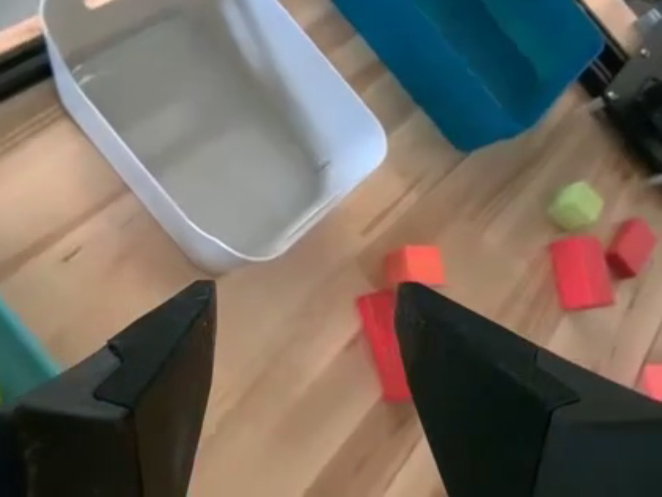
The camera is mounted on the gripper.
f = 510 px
**Does 15 cm of forward motion undershoot the small deep red block @ (577,266), in terms of where the gripper's fingertips end up? (Y/N)**
Y.

**Along the horizontal axis, is the small deep red block @ (577,266) to the left of the gripper? (Y/N)**
N.

**Given the fingertips' 21 cm straight-line range, does the yellow-green block @ (577,203) lie in range? (Y/N)**
N.

